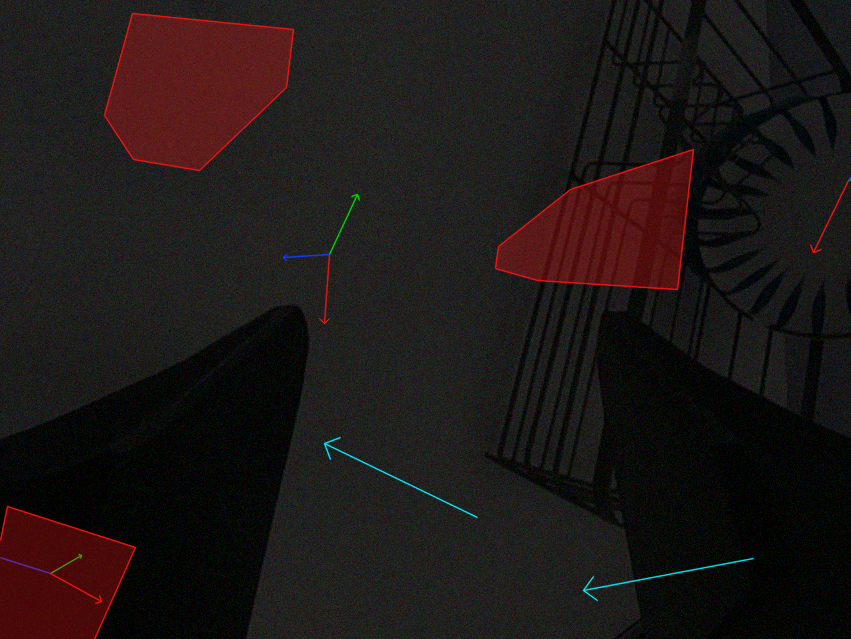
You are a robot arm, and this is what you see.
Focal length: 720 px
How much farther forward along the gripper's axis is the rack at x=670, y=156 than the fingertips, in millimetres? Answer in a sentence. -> For the fingertips to be even with the rack at x=670, y=156, the arm must advance 216 mm.
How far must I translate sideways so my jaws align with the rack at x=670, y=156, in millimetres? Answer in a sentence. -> The horizontal offset in the image from the tool tip to the rack at x=670, y=156 is 113 mm right.
